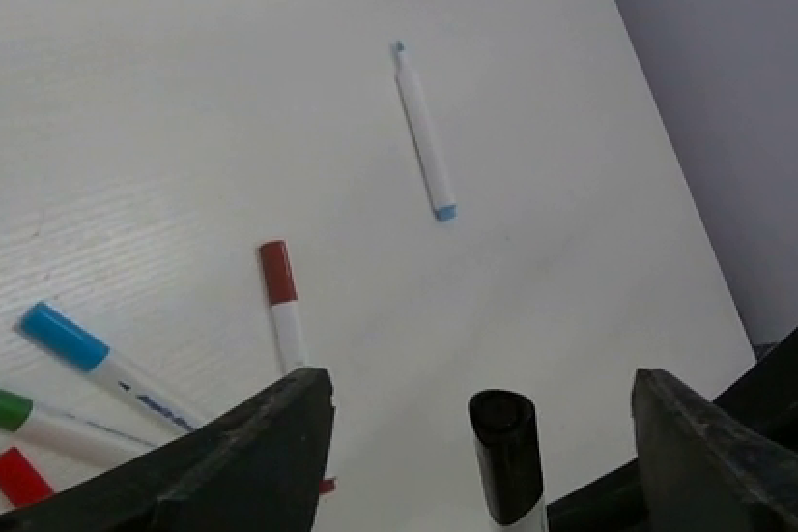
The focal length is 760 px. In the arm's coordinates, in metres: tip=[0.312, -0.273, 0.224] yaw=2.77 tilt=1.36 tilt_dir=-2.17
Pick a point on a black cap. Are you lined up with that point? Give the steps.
Black cap: at (501, 416)
Spot straight below the gripper: (480, 379)
Offset right in the image ≈ -0.003 m
Offset up in the image ≈ -0.009 m
Image right, in the arm's axes = (cos(yaw), sin(yaw)) = (cos(2.77), sin(2.77)) = (-0.932, 0.363)
Image up, in the arm's axes = (-sin(yaw), cos(yaw)) = (-0.363, -0.932)
Move = offset right · image right + offset up · image up = -0.003 · (-0.932, 0.363) + (-0.009) · (-0.363, -0.932) = (0.006, 0.007) m
Goal = tip + move = (0.312, -0.273) + (0.006, 0.007) = (0.318, -0.266) m
Length of the move = √(0.006² + 0.007²) = 0.009 m
Lined up (within 0.02 m)? 0.009 < 0.02, so yes
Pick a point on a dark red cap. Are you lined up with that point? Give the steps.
Dark red cap: at (12, 471)
Spot straight below the gripper: (480, 379)
Offset right in the image ≈ -0.027 m
Offset up in the image ≈ 0.001 m
Image right, in the arm's axes = (cos(yaw), sin(yaw)) = (cos(2.77), sin(2.77)) = (-0.932, 0.363)
Image up, in the arm's axes = (-sin(yaw), cos(yaw)) = (-0.363, -0.932)
Move = offset right · image right + offset up · image up = -0.027 · (-0.932, 0.363) + 0.001 · (-0.363, -0.932) = (0.025, -0.011) m
Goal = tip + move = (0.312, -0.273) + (0.025, -0.011) = (0.337, -0.284) m
Length of the move = √(0.025² + (-0.011)²) = 0.027 m
Lined up (within 0.02 m)? 0.027 ≥ 0.02, so no
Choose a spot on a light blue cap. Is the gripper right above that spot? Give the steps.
Light blue cap: at (43, 324)
Spot straight below the gripper: (480, 379)
Offset right in the image ≈ -0.029 m
Offset up in the image ≈ 0.054 m
Image right, in the arm's axes = (cos(yaw), sin(yaw)) = (cos(2.77), sin(2.77)) = (-0.932, 0.363)
Image up, in the arm's axes = (-sin(yaw), cos(yaw)) = (-0.363, -0.932)
Move = offset right · image right + offset up · image up = -0.029 · (-0.932, 0.363) + 0.054 · (-0.363, -0.932) = (0.007, -0.061) m
Goal = tip + move = (0.312, -0.273) + (0.007, -0.061) = (0.319, -0.334) m
Length of the move = √(0.007² + (-0.061)²) = 0.061 m
Lined up (within 0.02 m)? 0.061 ≥ 0.02, so no
